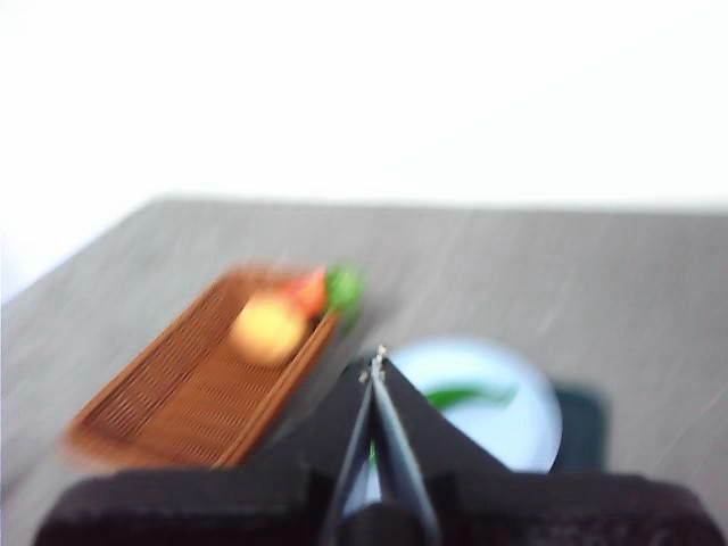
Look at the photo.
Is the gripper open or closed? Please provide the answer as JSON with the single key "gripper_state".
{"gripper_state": "closed"}

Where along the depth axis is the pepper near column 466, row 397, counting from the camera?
50.3 centimeters.

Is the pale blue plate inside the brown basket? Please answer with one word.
No

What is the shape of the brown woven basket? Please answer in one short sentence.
The brown woven basket is rectangular.

